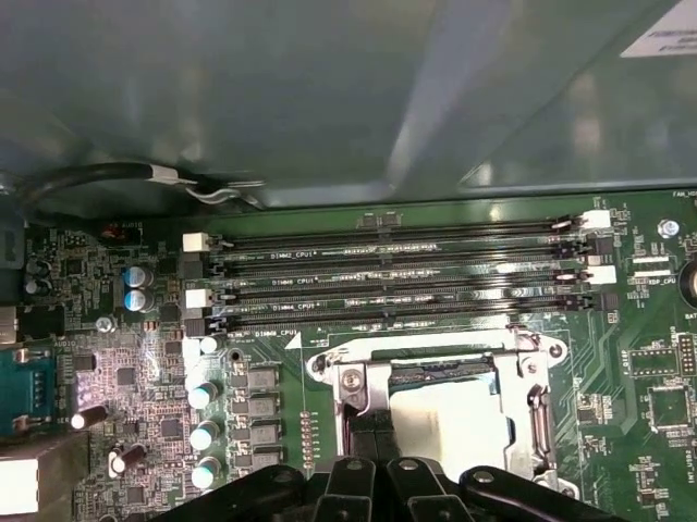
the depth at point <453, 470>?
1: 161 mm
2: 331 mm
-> 1
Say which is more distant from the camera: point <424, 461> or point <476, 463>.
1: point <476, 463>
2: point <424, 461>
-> 1
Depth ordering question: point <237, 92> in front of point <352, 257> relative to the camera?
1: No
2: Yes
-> 2
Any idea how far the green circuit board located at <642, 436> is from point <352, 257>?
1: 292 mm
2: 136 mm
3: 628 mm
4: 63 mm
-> 2
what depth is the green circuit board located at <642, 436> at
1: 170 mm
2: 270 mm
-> 1
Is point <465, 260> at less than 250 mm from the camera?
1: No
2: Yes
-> 2
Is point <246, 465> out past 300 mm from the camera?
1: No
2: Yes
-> 1
